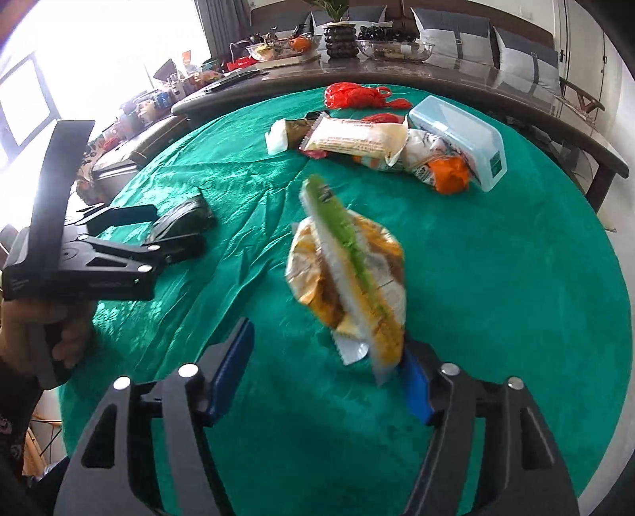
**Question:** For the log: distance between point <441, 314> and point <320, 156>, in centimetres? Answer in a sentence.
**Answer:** Point <441, 314> and point <320, 156> sit about 16.2 cm from each other.

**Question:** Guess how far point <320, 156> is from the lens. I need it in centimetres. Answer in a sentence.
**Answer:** The camera is separated from point <320, 156> by 20.2 cm.

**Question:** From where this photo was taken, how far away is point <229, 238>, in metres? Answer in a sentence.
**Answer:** Point <229, 238> lies at roughly 0.173 m from the camera.

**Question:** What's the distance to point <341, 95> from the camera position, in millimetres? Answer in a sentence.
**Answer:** Point <341, 95> sits 286 mm from the camera.

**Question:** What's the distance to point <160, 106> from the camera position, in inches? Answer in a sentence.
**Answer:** Point <160, 106> appears at a camera distance of 32.3 in.

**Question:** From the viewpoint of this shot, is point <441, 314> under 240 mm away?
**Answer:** yes

